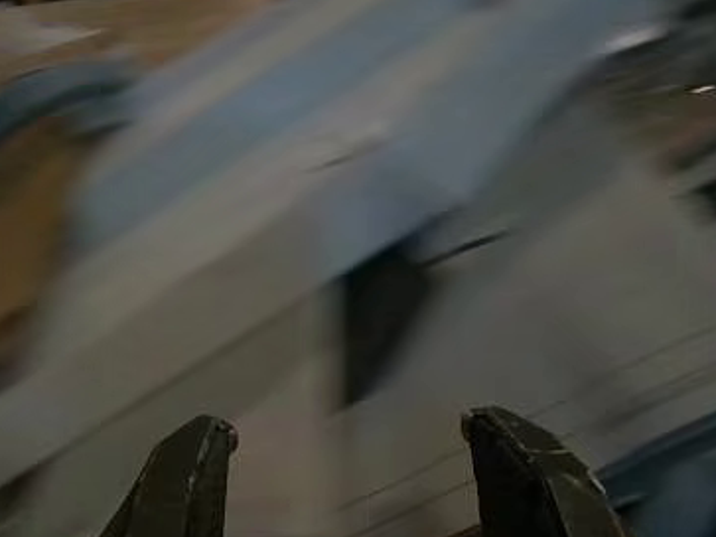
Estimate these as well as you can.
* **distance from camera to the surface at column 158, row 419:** 136 mm
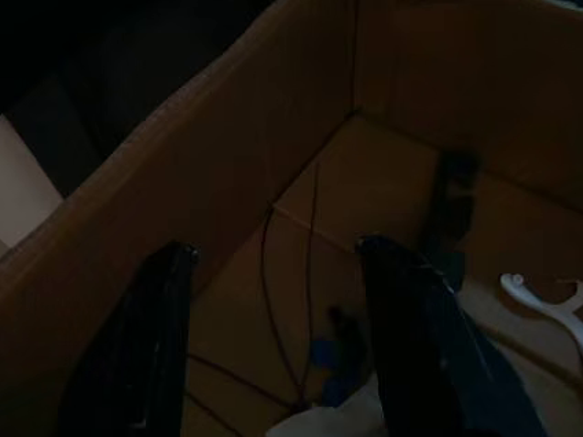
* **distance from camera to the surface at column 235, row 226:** 407 mm
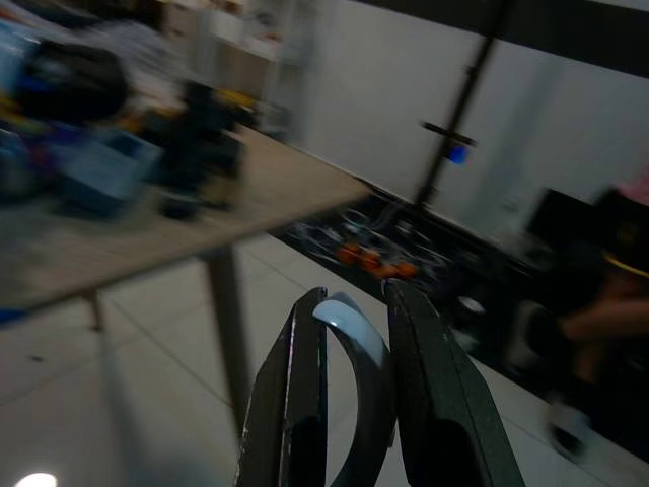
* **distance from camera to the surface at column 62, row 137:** 304 mm
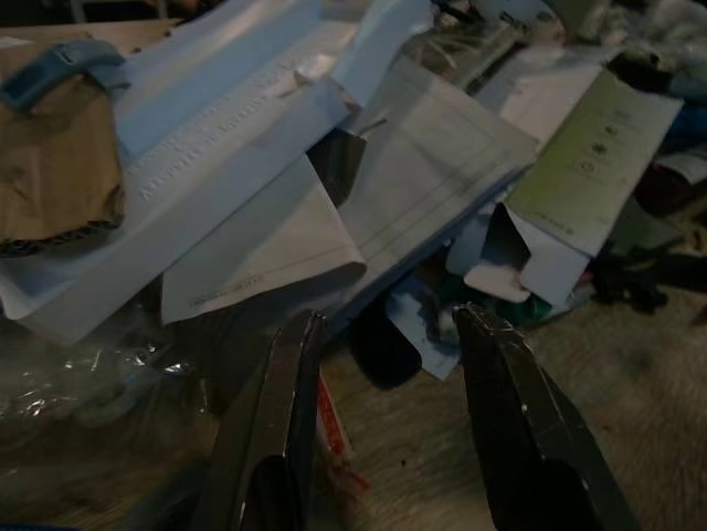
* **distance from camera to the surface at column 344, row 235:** 129 mm
